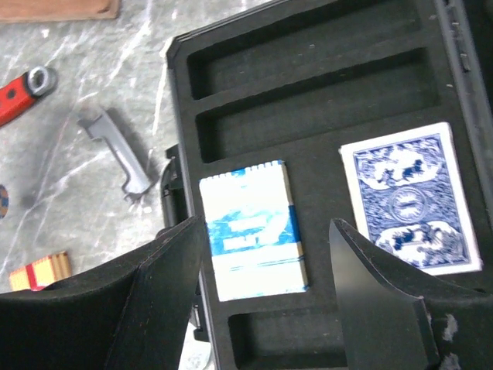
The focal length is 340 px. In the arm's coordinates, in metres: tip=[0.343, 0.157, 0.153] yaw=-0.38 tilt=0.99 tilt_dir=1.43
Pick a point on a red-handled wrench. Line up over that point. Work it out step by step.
Red-handled wrench: at (15, 97)
Where the gripper would land: (312, 219)
Error right in the picture ≈ -0.359 m
Error up in the picture ≈ 0.135 m
Picture right, in the arm's axes = (cos(yaw), sin(yaw)) = (cos(-0.38), sin(-0.38)) = (0.929, -0.371)
Picture up, in the arm's axes = (-sin(yaw), cos(yaw)) = (0.371, 0.929)
Move = error right * picture right + error up * picture up = -0.359 * (0.929, -0.371) + 0.135 * (0.371, 0.929) = (-0.283, 0.259) m
Target = tip + move = (0.343, 0.157) + (-0.283, 0.259) = (0.060, 0.416) m
Length of the move = sqrt((-0.283)^2 + 0.259^2) = 0.384 m
Lined up to begin with (within 0.02 m)? 0.384 >= 0.02, so no
